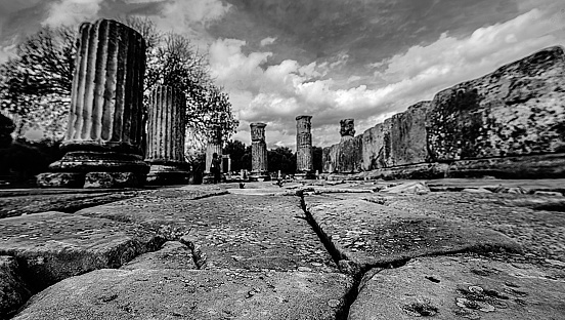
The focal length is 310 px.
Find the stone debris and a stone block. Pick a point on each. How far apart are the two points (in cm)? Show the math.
Stone debris: at (408, 189), depth ≈ 259.8 cm
Stone block: at (114, 180), depth ≈ 331.3 cm
Gap in the image plane ≈ 290.1 cm
Depth gap = 331.3 − 259.8 = 71.5 cm
Straight-line distance = √(gap in the image plane² + depth gap²) = √(290.1² + 71.5²) = 298.8 cm
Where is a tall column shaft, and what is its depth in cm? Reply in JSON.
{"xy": [103, 112], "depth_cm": 357.1}
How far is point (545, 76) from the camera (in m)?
2.169
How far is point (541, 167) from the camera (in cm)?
218.4
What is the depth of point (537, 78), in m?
2.195
